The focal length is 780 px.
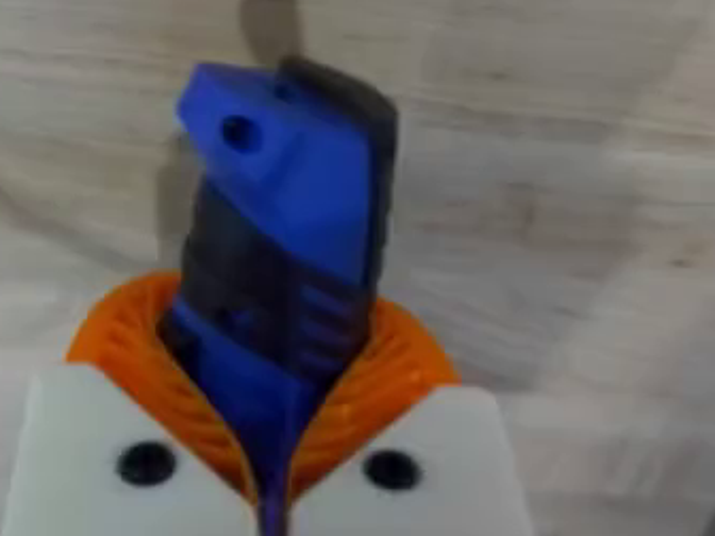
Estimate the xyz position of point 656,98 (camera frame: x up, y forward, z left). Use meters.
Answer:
(0.047, 0.231, -0.082)

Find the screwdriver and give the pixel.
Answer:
(279,258)

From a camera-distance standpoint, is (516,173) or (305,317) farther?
(516,173)

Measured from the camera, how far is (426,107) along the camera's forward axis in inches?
8.68

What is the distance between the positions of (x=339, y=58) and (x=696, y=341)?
161mm

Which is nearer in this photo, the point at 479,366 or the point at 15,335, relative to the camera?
the point at 15,335

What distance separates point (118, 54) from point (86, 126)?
2.3 centimetres

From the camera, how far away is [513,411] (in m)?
0.287

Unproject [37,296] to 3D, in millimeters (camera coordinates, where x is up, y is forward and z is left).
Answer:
(-9, 232, 100)

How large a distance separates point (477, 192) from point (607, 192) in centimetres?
3.9

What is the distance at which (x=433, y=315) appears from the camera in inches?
10.20

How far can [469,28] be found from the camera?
210 mm

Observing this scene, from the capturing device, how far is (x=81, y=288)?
0.765 feet

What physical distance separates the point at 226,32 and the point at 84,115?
4.5cm

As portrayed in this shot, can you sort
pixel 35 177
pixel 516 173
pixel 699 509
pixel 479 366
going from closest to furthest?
pixel 35 177 < pixel 516 173 < pixel 479 366 < pixel 699 509

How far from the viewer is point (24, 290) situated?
0.230 meters

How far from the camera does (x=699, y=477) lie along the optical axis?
0.318 meters

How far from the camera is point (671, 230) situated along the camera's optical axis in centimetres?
25.6
